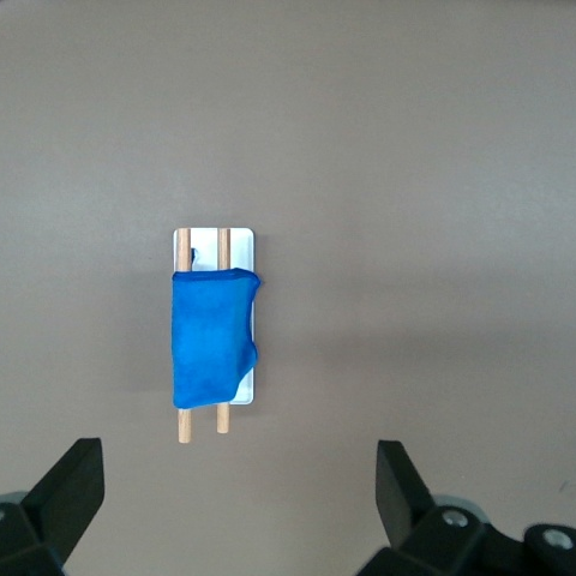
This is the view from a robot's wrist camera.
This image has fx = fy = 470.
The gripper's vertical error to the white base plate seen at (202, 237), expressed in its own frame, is 9.5 cm up.
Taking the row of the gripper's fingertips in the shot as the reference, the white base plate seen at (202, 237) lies above it.
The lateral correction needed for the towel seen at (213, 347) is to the left.
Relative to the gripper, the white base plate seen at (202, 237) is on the left.
